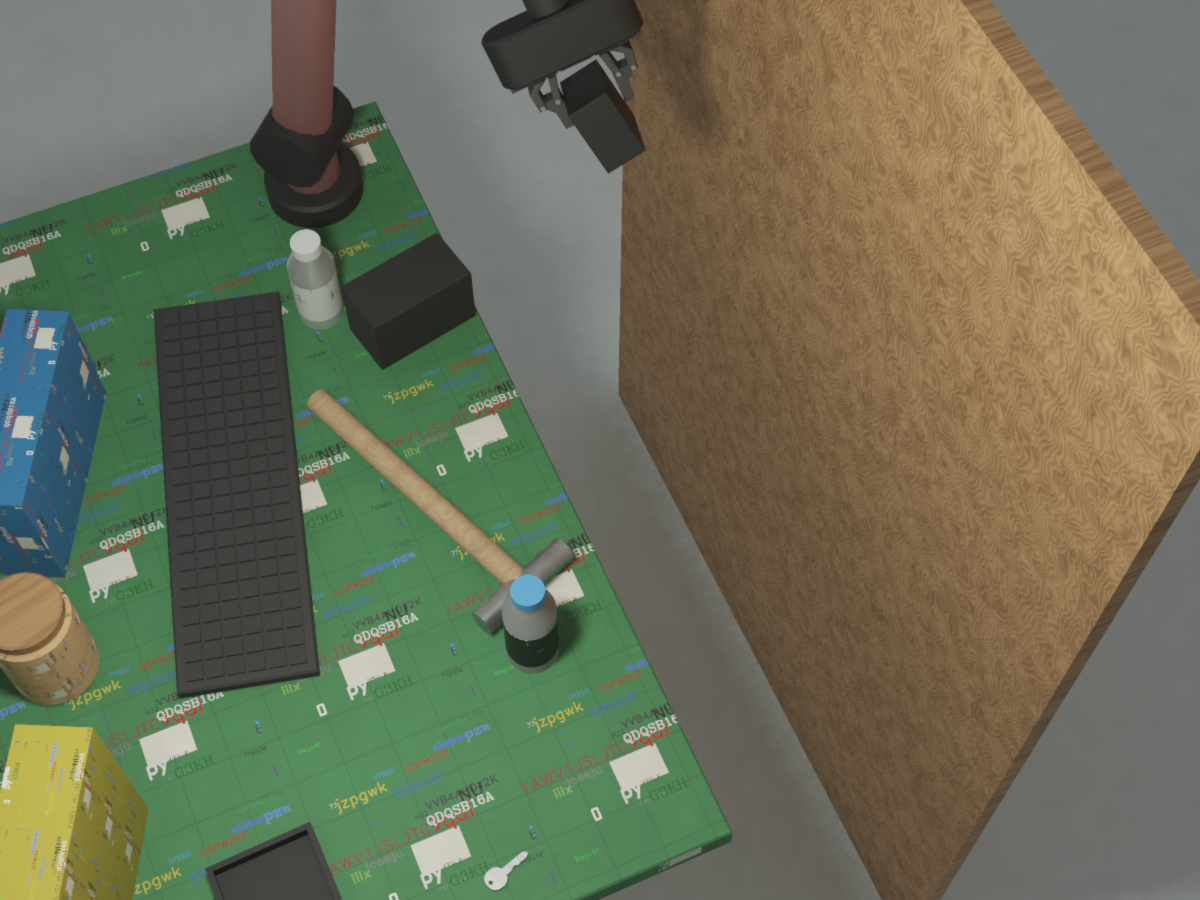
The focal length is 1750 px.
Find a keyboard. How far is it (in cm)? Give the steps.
Pixel: (233, 498)
Edge pixels: (165, 501), (299, 487)
Size in the image = sqrt((299 - 165)^2 + (501 - 487)^2) = 135 px
Real size: about 13.0 cm
Distance from the camera = focal length * real size / size in the image = 1750 * 13.0 / 135 = 168.5 cm
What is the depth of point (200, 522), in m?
1.687
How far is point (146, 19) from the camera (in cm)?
317.6
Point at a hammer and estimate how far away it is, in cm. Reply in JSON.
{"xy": [442, 511], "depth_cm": 168.3}
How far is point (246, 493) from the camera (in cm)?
170.2
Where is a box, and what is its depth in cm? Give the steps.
Pixel: (409, 300)
Edge pixels: (353, 333), (466, 267)
Size in the image = sqrt((466 - 353)^2 + (333 - 267)^2) = 131 px
Real size: about 13.4 cm
Distance from the camera = focal length * real size / size in the image = 1750 * 13.4 / 131 = 179.0 cm
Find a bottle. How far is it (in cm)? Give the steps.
Pixel: (314, 281)
Edge pixels: (291, 284), (336, 274)
Size in the image = sqrt((336 - 291)^2 + (284 - 274)^2) = 46 px
Real size: about 4.6 cm
Distance from the camera = focal length * real size / size in the image = 1750 * 4.6 / 46 = 175.0 cm
